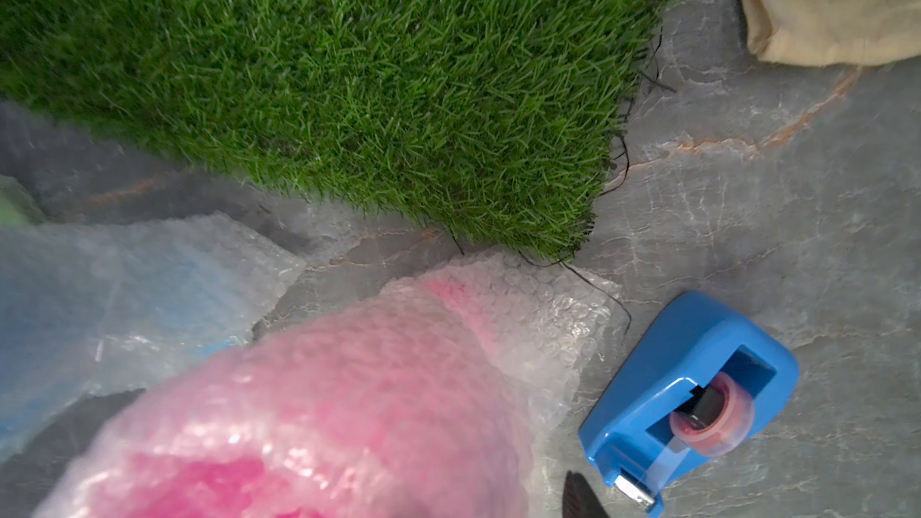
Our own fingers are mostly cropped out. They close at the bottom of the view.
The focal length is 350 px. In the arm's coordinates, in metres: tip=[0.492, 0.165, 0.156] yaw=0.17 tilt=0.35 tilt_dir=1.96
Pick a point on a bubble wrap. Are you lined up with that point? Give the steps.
Bubble wrap: pixel (117, 301)
Spot straight below the gripper: (515, 351)
Error right in the picture: about -0.184 m
Error up in the picture: about 0.039 m
Picture right, in the arm's axes = (cos(yaw), sin(yaw)) = (cos(0.17), sin(0.17)) = (0.986, 0.169)
Picture up, in the arm's axes = (-sin(yaw), cos(yaw)) = (-0.169, 0.986)
Move = error right * picture right + error up * picture up = -0.184 * (0.986, 0.169) + 0.039 * (-0.169, 0.986) = (-0.188, 0.007) m
Goal = tip + move = (0.492, 0.165) + (-0.188, 0.007) = (0.304, 0.172) m
Distance to move = sqrt((-0.188)^2 + 0.007^2) = 0.188 m
Lined up (within 0.02 m)? 0.188 >= 0.02, so no
